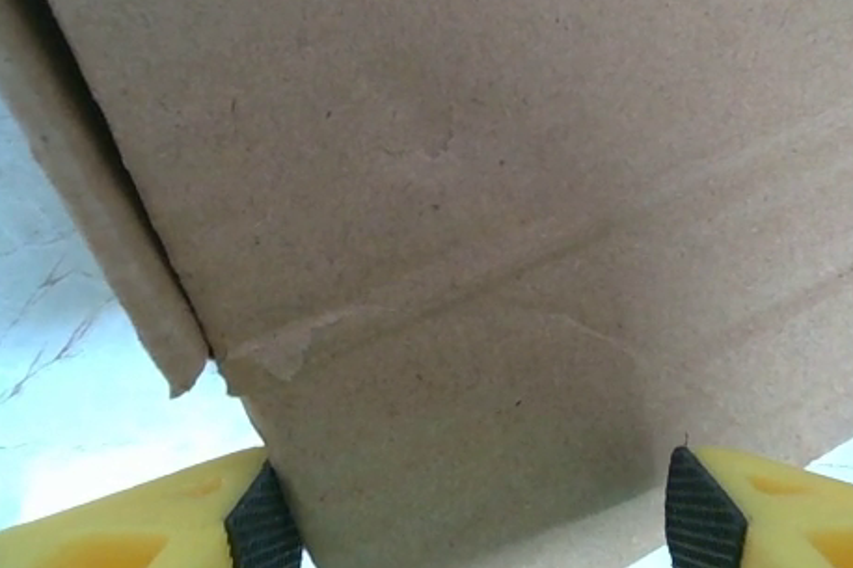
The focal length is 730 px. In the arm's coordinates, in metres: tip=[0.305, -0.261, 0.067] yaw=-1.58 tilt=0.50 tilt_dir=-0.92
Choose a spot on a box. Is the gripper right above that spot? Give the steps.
Box: at (509, 77)
Spot straight below the gripper: (482, 482)
Gap right in the picture ≈ 0.002 m
Gap up in the picture ≈ 0.051 m
Picture right, in the arm's axes = (cos(yaw), sin(yaw)) = (cos(-1.58), sin(-1.58)) = (-0.009, -1.000)
Picture up, in the arm's axes = (-sin(yaw), cos(yaw)) = (1.000, -0.009)
Move = gap right * picture right + gap up * picture up = 0.002 * (-0.009, -1.000) + 0.051 * (1.000, -0.009) = (0.051, -0.002) m
Target = tip + move = (0.305, -0.261) + (0.051, -0.002) = (0.356, -0.263) m
Length of the move = sqrt(0.051^2 + (-0.002)^2) = 0.051 m
Lined up (within 0.02 m)? 0.051 >= 0.02, so no
